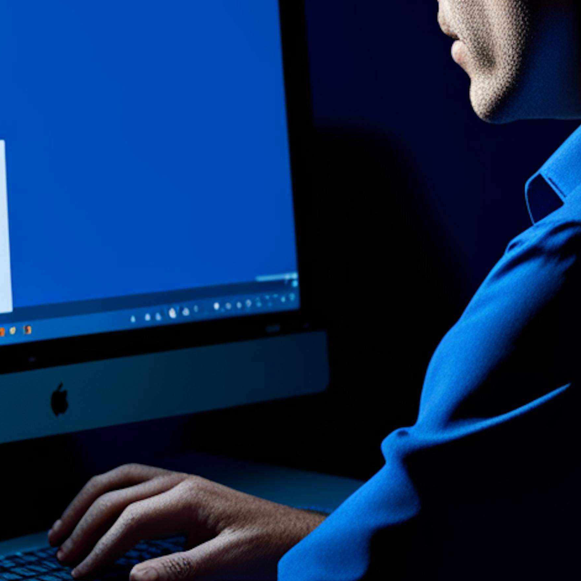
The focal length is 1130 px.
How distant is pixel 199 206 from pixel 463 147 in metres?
0.56

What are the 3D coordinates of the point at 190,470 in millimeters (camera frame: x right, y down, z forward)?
(-108, 192, 1230)

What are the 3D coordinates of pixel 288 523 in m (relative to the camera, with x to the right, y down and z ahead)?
(0.00, 0.18, 0.89)

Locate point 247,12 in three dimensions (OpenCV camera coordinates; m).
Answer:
(-0.05, -0.29, 1.18)

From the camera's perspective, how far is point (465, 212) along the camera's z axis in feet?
5.13

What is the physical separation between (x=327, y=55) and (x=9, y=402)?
0.72m

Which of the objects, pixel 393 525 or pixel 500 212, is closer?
pixel 393 525

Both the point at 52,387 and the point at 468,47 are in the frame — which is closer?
the point at 468,47

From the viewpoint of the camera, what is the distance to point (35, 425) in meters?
1.01

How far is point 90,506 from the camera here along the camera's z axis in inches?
36.6

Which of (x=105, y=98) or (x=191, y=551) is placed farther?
(x=105, y=98)

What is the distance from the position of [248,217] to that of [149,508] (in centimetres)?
38

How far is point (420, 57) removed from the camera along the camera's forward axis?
1.58m

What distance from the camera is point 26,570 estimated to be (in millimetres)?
878

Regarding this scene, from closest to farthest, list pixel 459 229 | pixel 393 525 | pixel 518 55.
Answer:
1. pixel 393 525
2. pixel 518 55
3. pixel 459 229

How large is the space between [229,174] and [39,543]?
0.41m

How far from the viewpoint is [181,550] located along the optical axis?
90 cm

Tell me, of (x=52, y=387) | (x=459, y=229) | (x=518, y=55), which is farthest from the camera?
(x=459, y=229)

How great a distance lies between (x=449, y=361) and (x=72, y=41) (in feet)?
2.03

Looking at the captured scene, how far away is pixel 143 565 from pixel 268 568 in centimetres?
10

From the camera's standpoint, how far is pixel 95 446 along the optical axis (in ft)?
4.20

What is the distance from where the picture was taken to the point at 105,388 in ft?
3.47

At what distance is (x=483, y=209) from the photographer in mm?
1570
